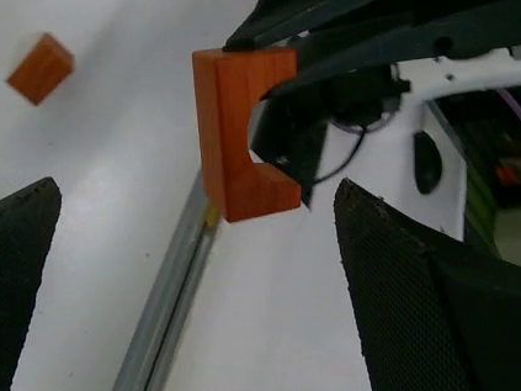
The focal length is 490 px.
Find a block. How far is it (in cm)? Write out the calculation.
Position in the image: (47, 65)
Opposite edges: (23, 95), (62, 47)
Size in the image = √((62 − 23)² + (95 − 47)²) = 62 px
True size ≈ 4.7 cm
Depth = focal length × true size ÷ size in the image = 490 × 4.7 ÷ 62 = 37.1 cm
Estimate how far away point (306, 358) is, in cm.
53.5
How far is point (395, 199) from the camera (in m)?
0.770
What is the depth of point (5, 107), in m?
0.355
